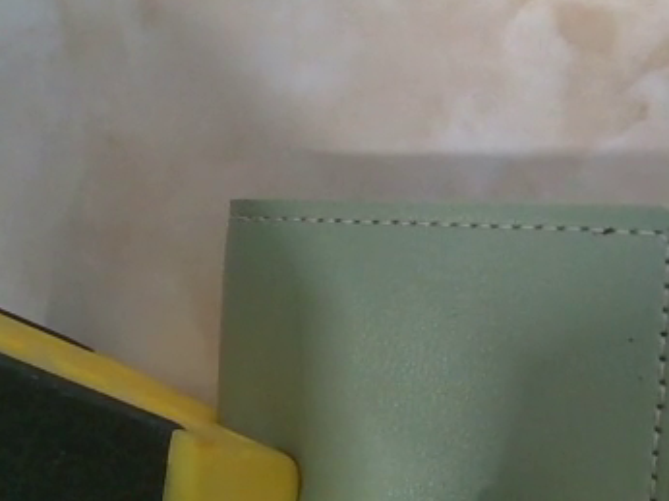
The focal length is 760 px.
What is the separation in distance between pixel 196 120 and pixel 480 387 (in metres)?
0.071

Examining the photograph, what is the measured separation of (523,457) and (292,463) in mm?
36

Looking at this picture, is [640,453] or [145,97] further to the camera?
[145,97]

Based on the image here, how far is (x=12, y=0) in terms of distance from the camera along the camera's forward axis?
15.6 cm

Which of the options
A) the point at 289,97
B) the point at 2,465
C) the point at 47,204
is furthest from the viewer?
the point at 47,204

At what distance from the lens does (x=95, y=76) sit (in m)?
0.148

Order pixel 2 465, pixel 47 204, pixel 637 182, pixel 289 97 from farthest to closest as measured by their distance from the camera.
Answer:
pixel 47 204 > pixel 289 97 > pixel 637 182 > pixel 2 465

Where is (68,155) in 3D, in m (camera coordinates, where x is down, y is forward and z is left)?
(-0.018, 0.151, 0.049)

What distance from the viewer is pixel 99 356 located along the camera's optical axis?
0.445 ft

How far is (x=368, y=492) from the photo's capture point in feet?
0.357

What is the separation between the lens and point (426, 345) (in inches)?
4.10

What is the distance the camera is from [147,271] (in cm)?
14.3

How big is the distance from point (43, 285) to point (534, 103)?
0.098 metres

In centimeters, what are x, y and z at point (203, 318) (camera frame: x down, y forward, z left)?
(1.2, 13.9, 2.3)

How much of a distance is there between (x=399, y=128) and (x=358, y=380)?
41mm

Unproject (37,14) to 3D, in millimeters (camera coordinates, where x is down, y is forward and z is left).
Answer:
(-45, 154, 56)

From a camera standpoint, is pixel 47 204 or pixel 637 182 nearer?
pixel 637 182

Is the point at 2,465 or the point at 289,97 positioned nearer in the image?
the point at 2,465

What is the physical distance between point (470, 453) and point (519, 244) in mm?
29

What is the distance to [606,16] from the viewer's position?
0.110 meters

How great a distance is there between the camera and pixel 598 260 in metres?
0.092

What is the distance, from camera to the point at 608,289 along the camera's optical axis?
92mm
